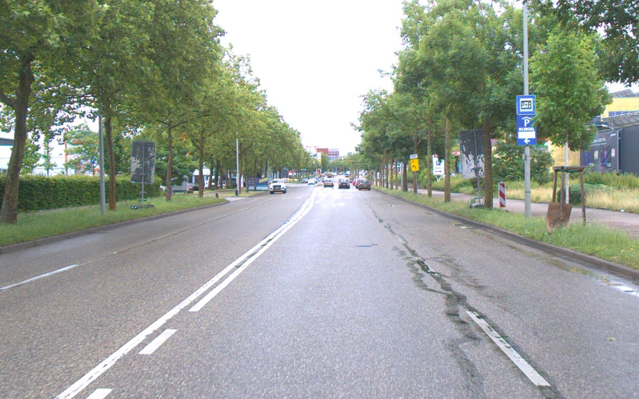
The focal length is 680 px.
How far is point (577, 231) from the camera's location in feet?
51.9

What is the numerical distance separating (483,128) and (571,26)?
14.4 meters

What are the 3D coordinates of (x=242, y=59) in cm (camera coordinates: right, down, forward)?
(-595, -1031, 5304)

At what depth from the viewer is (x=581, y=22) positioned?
12.9 metres

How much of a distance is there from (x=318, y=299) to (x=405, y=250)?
6811 mm

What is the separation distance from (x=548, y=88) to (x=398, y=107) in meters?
35.1

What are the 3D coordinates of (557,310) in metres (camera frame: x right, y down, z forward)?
(2.84, 1.26, 8.06)

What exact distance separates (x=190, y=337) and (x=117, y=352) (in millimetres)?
755

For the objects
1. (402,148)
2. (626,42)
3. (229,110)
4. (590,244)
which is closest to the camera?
(626,42)

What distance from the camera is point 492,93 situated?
23784mm

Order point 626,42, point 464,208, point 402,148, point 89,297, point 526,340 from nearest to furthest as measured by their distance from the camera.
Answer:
point 526,340
point 89,297
point 626,42
point 464,208
point 402,148

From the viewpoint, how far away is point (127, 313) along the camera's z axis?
322 inches

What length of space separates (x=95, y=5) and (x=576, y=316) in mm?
10117

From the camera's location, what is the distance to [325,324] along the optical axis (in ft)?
24.2

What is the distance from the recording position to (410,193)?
55.6 m

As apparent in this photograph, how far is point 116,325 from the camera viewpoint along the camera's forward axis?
7.46 meters

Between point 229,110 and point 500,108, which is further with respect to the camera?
point 229,110

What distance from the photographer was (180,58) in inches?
884

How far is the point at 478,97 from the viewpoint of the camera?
82.4ft

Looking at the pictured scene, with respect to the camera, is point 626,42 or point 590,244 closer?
point 626,42

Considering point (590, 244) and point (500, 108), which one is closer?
point (590, 244)

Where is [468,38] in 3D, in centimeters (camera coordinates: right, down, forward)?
(533, -548, 2404)

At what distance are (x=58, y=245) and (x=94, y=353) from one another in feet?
46.1
